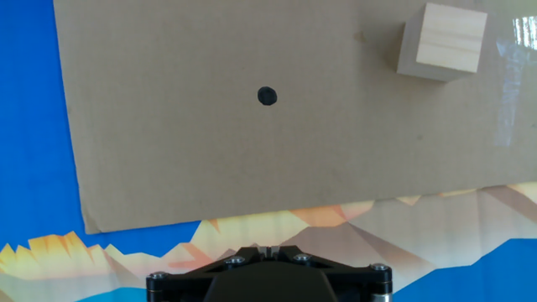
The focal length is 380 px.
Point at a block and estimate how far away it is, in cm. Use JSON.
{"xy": [445, 29], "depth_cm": 36.9}
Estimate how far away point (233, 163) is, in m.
0.44
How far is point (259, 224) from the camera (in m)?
0.44
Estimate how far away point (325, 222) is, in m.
0.44
